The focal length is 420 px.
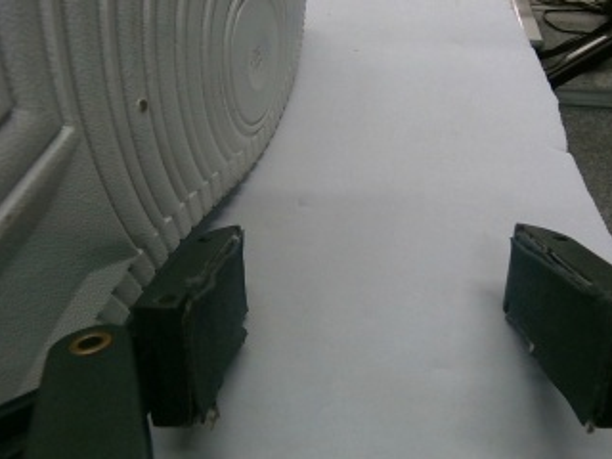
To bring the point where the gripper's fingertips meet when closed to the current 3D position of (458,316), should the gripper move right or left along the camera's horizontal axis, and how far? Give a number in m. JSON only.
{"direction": "right", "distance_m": 0.023}

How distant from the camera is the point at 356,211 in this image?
13.2cm

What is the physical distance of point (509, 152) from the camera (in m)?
0.142

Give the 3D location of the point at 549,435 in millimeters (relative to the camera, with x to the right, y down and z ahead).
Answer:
(50, 42, 81)

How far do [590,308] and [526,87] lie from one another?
0.128m

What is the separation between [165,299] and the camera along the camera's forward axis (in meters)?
0.069

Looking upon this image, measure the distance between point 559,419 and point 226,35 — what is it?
0.119 m

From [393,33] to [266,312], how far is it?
150 mm

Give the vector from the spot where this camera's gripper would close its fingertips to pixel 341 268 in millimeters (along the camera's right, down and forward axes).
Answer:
(-8, 3, 9)

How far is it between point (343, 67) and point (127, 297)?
138 mm

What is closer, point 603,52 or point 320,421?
point 320,421

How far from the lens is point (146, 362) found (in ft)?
0.224

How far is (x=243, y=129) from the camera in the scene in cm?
13.2

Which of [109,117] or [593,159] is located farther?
[593,159]

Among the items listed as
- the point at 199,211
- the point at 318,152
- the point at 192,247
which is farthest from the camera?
the point at 318,152

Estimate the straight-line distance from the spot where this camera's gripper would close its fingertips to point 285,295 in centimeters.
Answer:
2.6

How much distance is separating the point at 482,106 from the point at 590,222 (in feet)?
0.204

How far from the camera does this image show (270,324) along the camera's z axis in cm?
11.2

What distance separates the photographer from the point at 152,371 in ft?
0.225

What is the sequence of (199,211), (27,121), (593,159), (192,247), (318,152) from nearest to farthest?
(27,121)
(192,247)
(199,211)
(318,152)
(593,159)

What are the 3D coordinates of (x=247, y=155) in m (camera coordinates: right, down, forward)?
(-0.019, -0.024, 0.138)

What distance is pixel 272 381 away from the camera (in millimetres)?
103

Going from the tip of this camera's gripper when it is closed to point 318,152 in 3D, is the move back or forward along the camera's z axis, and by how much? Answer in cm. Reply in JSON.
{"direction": "forward", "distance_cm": 3.9}

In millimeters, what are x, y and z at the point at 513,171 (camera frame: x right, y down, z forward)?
(71, -20, 137)

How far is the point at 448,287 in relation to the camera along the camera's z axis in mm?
114

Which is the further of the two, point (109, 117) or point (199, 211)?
point (199, 211)

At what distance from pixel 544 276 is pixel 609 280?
0.039 feet
